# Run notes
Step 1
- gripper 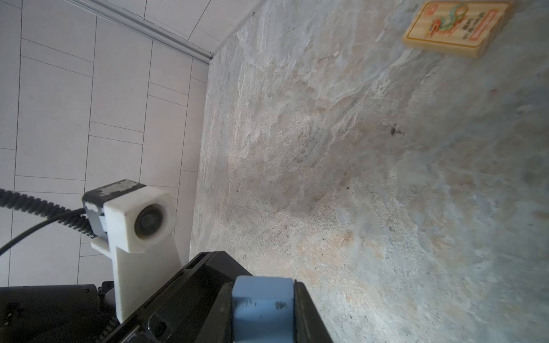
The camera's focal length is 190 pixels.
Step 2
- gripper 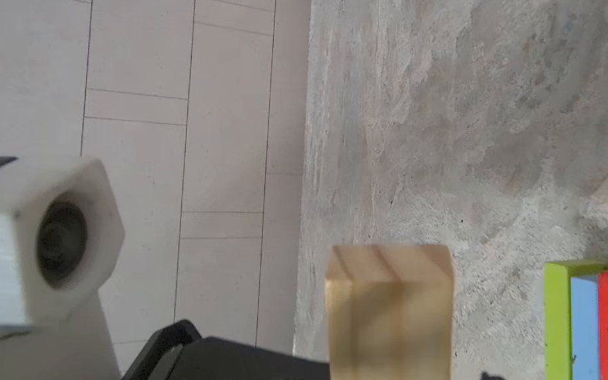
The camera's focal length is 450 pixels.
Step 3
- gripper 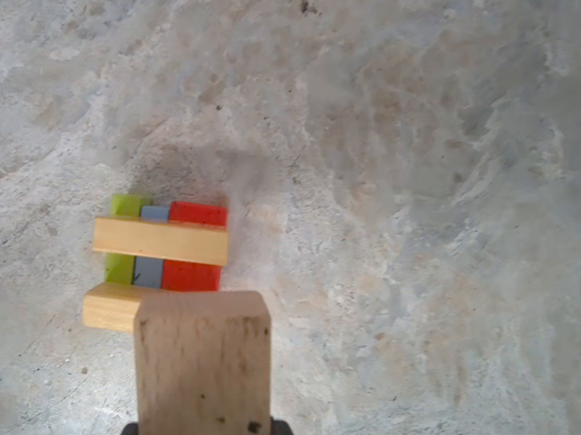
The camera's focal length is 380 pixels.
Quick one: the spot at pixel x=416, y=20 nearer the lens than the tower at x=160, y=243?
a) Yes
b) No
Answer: b) No
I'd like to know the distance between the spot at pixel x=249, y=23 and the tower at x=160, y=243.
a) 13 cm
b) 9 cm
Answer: a) 13 cm
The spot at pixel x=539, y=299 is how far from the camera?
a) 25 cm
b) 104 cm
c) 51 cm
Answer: a) 25 cm
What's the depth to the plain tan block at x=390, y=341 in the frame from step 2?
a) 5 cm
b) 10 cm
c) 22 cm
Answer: b) 10 cm
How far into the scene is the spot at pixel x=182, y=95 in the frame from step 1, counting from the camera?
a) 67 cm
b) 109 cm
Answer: a) 67 cm
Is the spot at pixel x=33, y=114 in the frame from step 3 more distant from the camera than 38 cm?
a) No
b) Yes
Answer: a) No
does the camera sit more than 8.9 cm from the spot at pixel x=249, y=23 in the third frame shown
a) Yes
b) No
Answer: a) Yes
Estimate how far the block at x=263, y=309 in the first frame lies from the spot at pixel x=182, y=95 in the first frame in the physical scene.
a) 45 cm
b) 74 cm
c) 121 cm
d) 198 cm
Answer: b) 74 cm
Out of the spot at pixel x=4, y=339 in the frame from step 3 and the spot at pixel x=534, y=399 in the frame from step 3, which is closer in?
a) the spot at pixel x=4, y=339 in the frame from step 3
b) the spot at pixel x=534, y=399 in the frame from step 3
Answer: a) the spot at pixel x=4, y=339 in the frame from step 3
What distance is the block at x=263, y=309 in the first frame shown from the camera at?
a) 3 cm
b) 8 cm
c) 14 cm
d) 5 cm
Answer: b) 8 cm
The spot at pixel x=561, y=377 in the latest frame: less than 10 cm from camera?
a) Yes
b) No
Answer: b) No
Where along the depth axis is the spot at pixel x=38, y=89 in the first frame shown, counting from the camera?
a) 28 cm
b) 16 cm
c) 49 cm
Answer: c) 49 cm
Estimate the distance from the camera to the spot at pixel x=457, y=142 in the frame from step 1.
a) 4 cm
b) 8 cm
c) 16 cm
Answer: c) 16 cm
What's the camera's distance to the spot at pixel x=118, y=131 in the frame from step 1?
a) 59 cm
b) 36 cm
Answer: a) 59 cm
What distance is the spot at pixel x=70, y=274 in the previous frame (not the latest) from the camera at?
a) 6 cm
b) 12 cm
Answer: b) 12 cm
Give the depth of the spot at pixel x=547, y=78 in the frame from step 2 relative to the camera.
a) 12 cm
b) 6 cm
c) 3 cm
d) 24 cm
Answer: d) 24 cm
